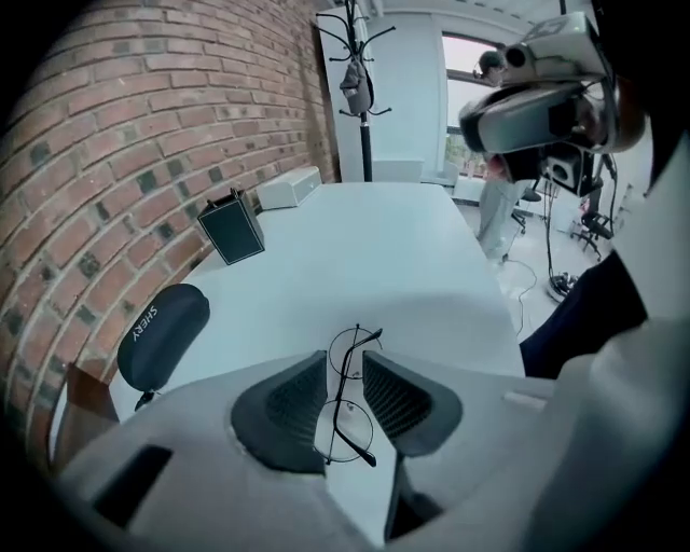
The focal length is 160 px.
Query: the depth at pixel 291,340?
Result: 0.174 meters
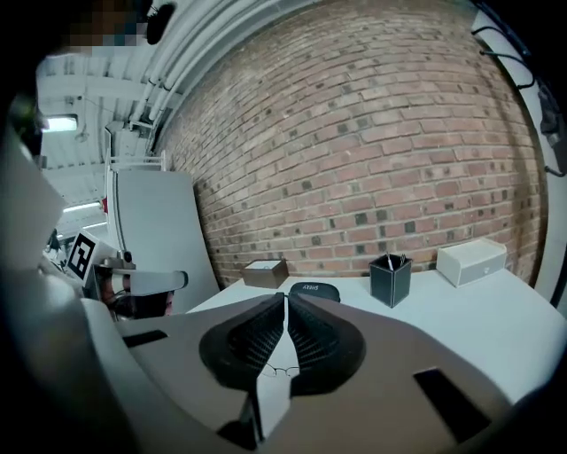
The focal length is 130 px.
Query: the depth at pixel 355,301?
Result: 0.362 meters
